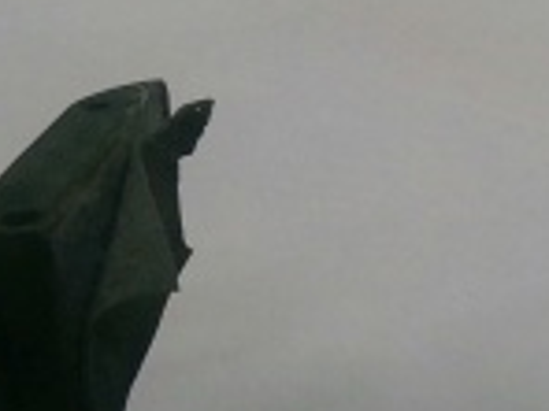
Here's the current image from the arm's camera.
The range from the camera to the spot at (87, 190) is 84 millimeters.
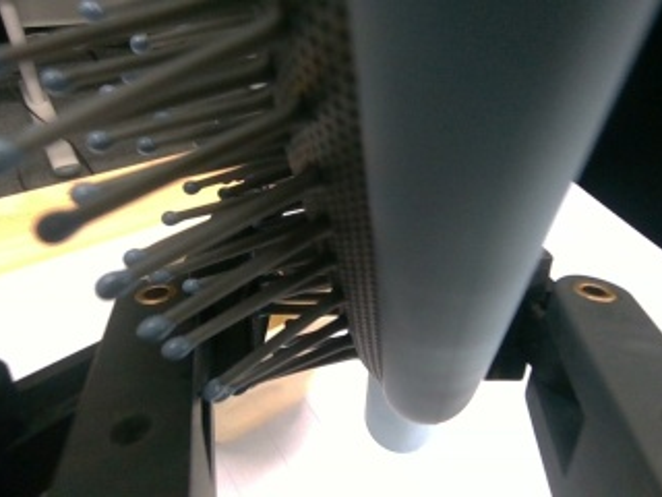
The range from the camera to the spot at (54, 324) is 291 millimeters.
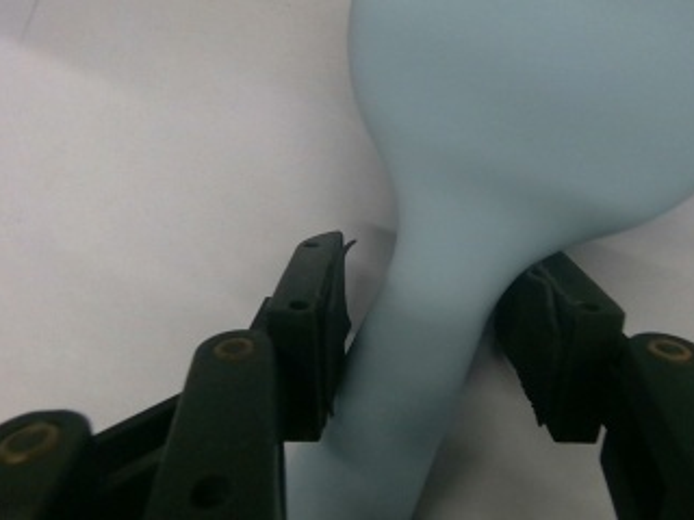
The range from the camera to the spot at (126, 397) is 122 millimeters.
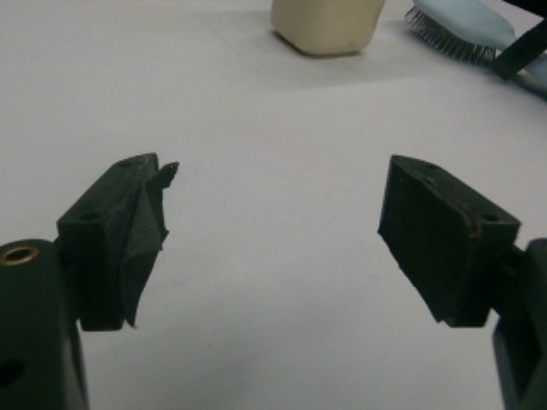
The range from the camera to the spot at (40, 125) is 206 millimeters.
